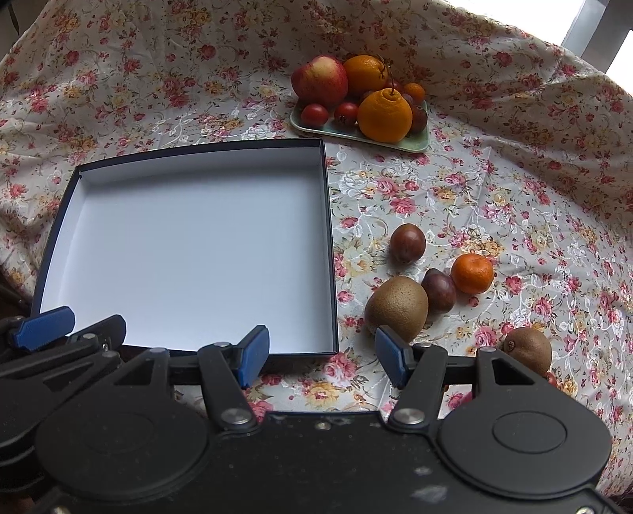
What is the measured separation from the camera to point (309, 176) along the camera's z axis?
31.6 centimetres

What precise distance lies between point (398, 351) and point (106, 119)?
0.490 m

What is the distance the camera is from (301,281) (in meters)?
0.267

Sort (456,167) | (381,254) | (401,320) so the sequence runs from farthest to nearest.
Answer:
1. (456,167)
2. (381,254)
3. (401,320)

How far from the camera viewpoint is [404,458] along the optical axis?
0.146 feet

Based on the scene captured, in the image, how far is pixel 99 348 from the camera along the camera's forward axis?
102 millimetres

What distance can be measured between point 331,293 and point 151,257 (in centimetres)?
18.9

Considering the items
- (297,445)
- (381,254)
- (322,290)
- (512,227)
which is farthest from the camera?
(512,227)

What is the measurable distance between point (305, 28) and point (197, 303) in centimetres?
41.0

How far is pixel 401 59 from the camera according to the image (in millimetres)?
363

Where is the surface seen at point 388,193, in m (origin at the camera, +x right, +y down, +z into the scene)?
(0.071, -0.075, 0.320)

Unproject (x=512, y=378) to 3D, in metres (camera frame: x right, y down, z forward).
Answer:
(0.054, 0.034, 0.068)

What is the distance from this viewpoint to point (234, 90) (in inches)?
15.07

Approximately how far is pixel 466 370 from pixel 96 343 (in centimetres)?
15.1

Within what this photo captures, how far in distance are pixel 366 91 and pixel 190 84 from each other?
265 millimetres

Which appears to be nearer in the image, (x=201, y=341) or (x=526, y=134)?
(x=201, y=341)

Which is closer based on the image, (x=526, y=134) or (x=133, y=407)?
(x=133, y=407)

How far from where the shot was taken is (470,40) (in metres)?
0.304

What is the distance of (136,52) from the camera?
0.953 feet

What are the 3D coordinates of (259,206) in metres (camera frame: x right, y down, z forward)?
(-0.068, -0.056, 0.297)

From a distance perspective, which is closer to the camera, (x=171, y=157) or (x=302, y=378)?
(x=302, y=378)

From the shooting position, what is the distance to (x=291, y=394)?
0.212 meters

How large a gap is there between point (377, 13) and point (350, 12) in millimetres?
42
